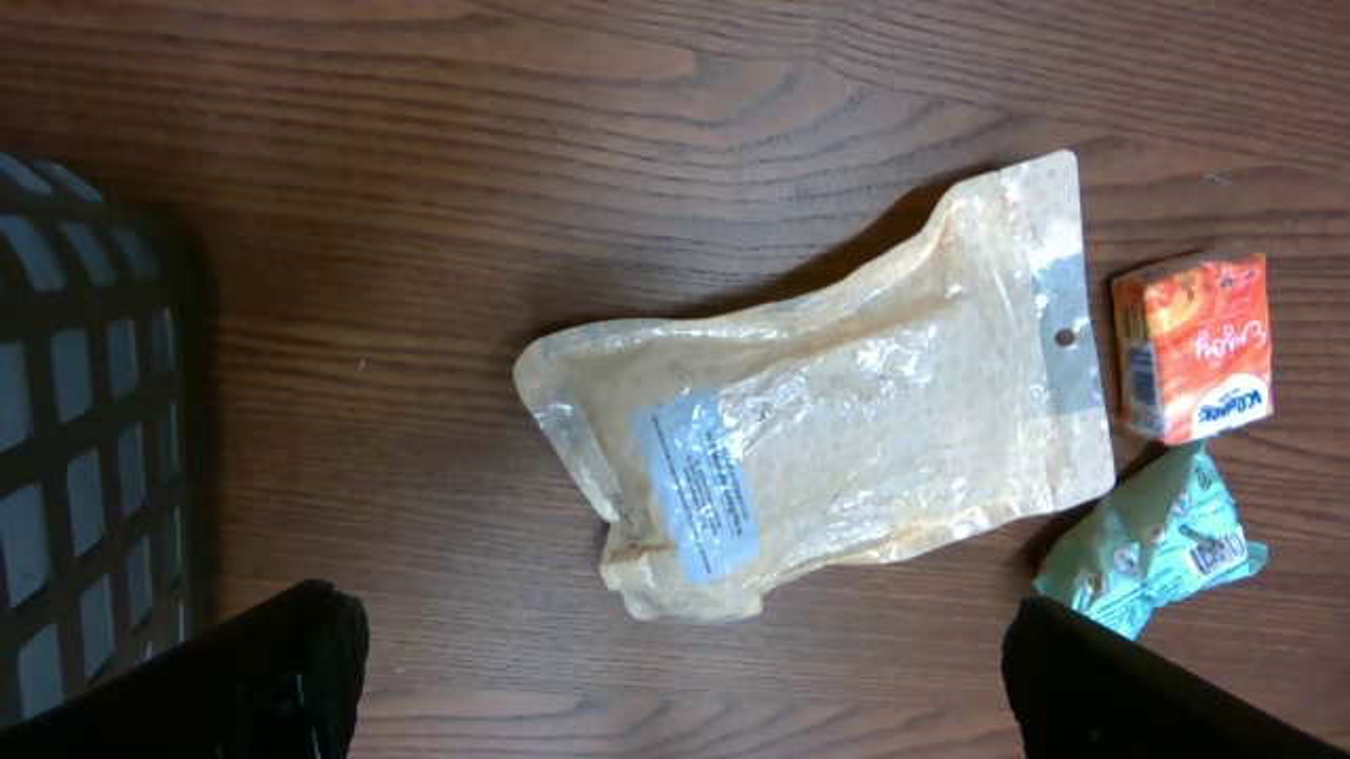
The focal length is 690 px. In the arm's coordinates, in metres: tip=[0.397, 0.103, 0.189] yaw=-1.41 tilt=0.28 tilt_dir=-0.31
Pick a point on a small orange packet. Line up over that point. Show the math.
Small orange packet: at (1192, 308)
Spot straight below the gripper: (618, 380)
Gap right in the image: about 0.237 m
Gap up in the image: about 0.025 m
Image right, in the arm's axes = (cos(yaw), sin(yaw)) = (cos(-1.41), sin(-1.41)) = (0.160, -0.987)
Image up, in the arm's axes = (-sin(yaw), cos(yaw)) = (0.987, 0.160)
Move = gap right * image right + gap up * image up = 0.237 * (0.160, -0.987) + 0.025 * (0.987, 0.160) = (0.063, -0.230) m
Target = tip + move = (0.397, 0.103) + (0.063, -0.230) = (0.460, -0.127) m
Distance to move = sqrt(0.063^2 + (-0.230)^2) = 0.238 m
Lined up to begin with (within 0.02 m)? 0.238 >= 0.02, so no
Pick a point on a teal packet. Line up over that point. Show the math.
Teal packet: at (1161, 547)
Spot straight below the gripper: (618, 380)
Gap right in the image: about 0.236 m
Gap up in the image: about -0.079 m
Image right, in the arm's axes = (cos(yaw), sin(yaw)) = (cos(-1.41), sin(-1.41)) = (0.160, -0.987)
Image up, in the arm's axes = (-sin(yaw), cos(yaw)) = (0.987, 0.160)
Move = gap right * image right + gap up * image up = 0.236 * (0.160, -0.987) + (-0.079) * (0.987, 0.160) = (-0.040, -0.246) m
Target = tip + move = (0.397, 0.103) + (-0.040, -0.246) = (0.357, -0.143) m
Distance to move = sqrt((-0.040)^2 + (-0.246)^2) = 0.249 m
Lined up to begin with (within 0.02 m)? 0.249 >= 0.02, so no
